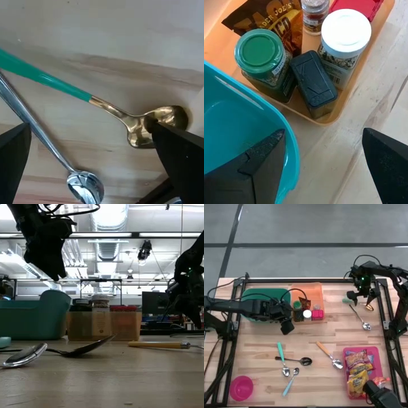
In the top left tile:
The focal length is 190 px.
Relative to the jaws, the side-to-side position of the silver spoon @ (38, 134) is 4 centimetres left.
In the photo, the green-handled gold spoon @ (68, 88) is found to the left of the gripper.
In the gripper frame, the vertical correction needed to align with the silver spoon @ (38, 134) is 3 centimetres down.
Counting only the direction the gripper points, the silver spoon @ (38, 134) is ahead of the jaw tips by 4 centimetres.
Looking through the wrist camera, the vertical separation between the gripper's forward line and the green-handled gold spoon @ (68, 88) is 2 centimetres up.
